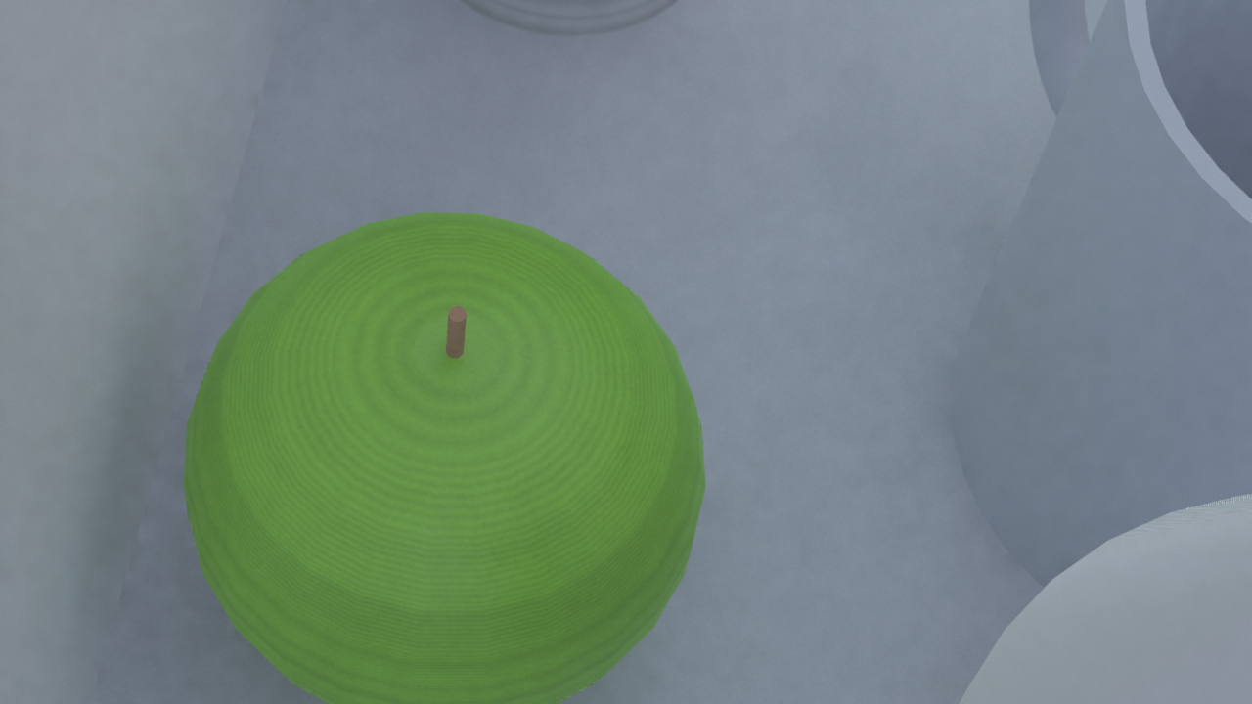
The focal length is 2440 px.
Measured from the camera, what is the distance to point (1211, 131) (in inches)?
16.80

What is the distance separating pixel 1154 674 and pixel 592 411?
0.175 m

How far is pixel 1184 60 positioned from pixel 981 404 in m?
0.066

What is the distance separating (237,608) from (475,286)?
59mm

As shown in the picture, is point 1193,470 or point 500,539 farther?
point 1193,470

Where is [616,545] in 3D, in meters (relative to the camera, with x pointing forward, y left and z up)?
(0.348, 0.001, -0.028)

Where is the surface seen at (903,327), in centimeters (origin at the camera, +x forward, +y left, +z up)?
(44.0, -5.0, 0.4)

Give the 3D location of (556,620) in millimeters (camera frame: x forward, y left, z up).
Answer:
(347, 10, -38)

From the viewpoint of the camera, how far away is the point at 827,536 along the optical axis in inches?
16.44

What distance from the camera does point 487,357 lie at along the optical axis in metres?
0.344

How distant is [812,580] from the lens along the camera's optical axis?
0.413 meters

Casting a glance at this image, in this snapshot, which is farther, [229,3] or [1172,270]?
[229,3]

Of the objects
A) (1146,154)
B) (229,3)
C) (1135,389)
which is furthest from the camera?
(229,3)

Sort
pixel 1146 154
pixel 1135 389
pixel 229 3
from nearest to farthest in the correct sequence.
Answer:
1. pixel 1146 154
2. pixel 1135 389
3. pixel 229 3

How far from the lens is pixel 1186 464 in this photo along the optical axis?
36.6 centimetres

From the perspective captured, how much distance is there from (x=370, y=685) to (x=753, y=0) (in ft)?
0.592

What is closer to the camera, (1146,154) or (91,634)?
(1146,154)

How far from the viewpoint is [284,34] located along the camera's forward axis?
46.0 cm

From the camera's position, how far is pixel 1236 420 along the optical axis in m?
0.351

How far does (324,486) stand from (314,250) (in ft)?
0.142

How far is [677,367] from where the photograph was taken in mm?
369

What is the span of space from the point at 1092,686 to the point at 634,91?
0.288 meters

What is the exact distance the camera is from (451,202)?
1.458ft
